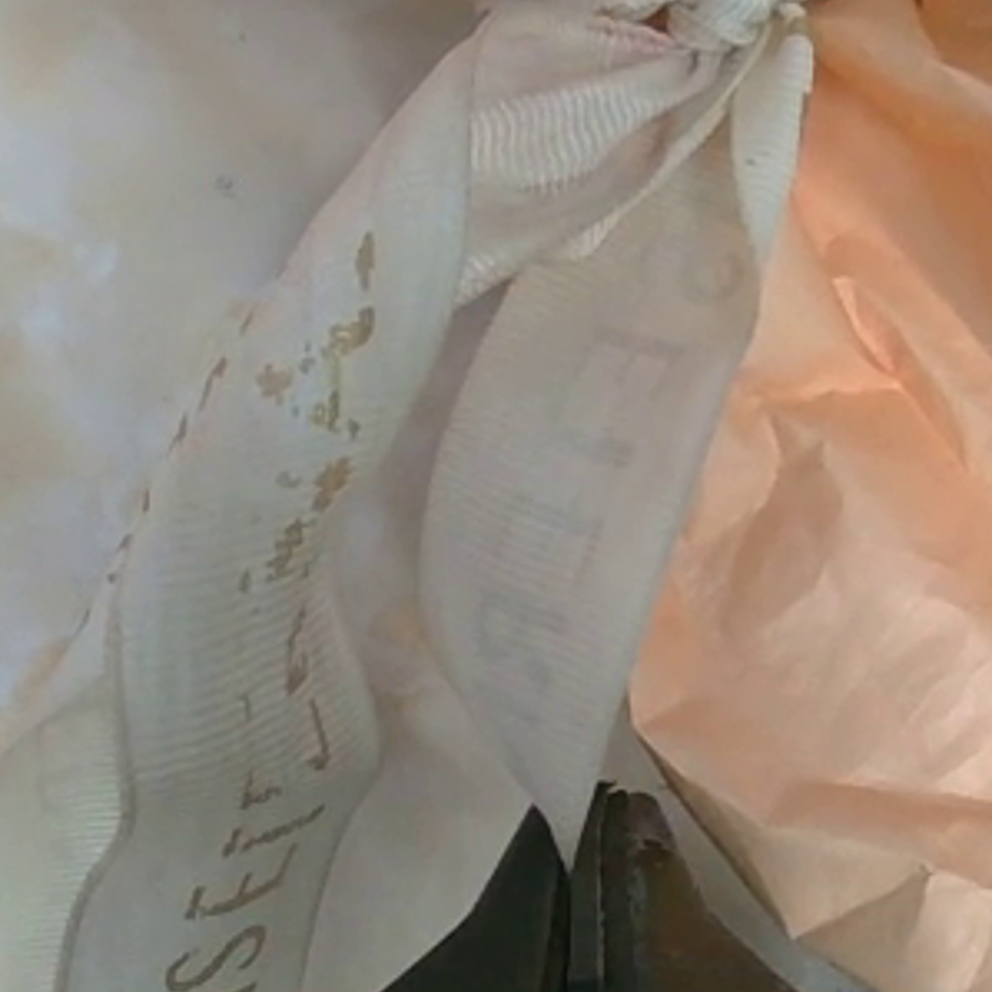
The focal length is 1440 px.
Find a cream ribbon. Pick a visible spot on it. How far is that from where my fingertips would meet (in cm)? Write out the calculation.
Where the fingertips would meet: pixel (598, 830), depth ≈ 14.9 cm
Cream ribbon: pixel (578, 164), depth ≈ 13.0 cm
Ahead = object depth − fingertip depth = 13.0 − 14.9 = -1.9 cm
Right of the fingertips ≈ -0.2 cm
Down from the fingertips ≈ -6.3 cm
Straight-line distance = √(ahead² + right² + down²) = √((-1.9)² + (-0.2)² + (-6.3)²) = 6.6 cm
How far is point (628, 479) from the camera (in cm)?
12.9
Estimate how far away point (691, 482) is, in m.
0.130
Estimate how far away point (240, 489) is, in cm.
12.7
